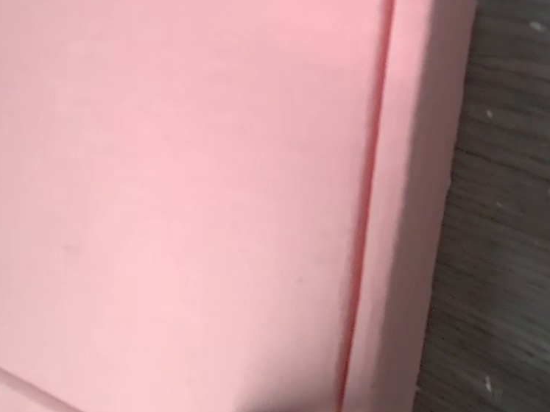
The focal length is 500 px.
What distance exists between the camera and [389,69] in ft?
0.247

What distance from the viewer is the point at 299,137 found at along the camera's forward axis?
0.277 feet

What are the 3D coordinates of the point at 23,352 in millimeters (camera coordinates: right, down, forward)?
(-59, 33, 137)

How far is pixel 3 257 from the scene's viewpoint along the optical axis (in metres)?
0.136

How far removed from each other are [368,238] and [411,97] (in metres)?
0.023

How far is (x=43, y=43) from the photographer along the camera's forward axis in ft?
0.381

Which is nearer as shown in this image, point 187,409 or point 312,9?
point 312,9

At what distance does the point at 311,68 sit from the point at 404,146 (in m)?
0.020

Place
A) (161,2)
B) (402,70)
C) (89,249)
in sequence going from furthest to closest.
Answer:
(89,249) → (161,2) → (402,70)

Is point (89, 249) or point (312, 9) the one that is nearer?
point (312, 9)

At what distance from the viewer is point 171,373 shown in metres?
0.109

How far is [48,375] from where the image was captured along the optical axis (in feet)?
0.434

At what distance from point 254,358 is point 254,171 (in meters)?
0.033

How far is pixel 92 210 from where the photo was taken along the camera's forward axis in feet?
0.379

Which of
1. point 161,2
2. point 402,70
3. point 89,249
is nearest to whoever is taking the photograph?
point 402,70

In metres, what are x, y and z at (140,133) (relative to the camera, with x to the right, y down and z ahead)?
(-0.025, -0.014, 0.104)

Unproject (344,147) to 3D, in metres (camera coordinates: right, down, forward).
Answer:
(0.012, -0.009, 0.080)

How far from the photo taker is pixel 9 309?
0.138m

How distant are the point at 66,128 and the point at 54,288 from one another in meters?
0.035

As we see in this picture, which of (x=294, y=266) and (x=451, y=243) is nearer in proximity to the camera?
(x=294, y=266)

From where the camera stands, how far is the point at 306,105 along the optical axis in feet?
0.271

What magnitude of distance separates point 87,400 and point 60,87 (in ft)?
0.217

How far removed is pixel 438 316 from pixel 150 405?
0.066 metres
